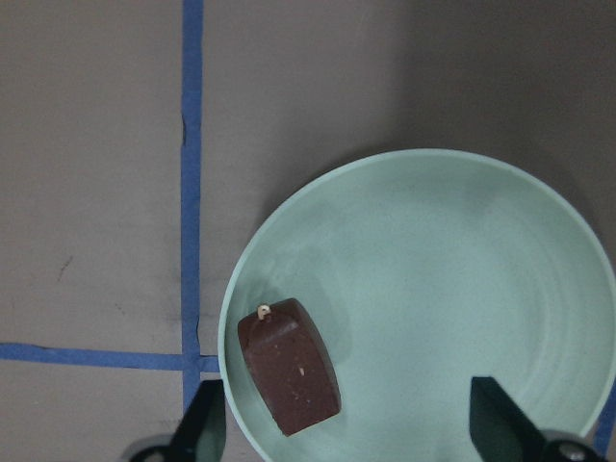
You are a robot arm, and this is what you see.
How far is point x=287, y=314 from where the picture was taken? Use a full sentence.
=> The z-distance from the camera to point x=287, y=314 is 20.6 centimetres.
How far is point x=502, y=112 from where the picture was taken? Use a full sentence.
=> The z-distance from the camera to point x=502, y=112 is 22.0 centimetres.
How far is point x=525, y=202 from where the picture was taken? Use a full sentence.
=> The z-distance from the camera to point x=525, y=202 is 21.4 centimetres.
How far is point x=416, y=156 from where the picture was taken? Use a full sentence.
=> The z-distance from the camera to point x=416, y=156 is 20.1 centimetres.
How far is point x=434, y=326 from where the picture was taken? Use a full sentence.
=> The z-distance from the camera to point x=434, y=326 is 24.2 centimetres.
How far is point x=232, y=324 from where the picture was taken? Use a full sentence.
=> The z-distance from the camera to point x=232, y=324 is 22.3 centimetres.
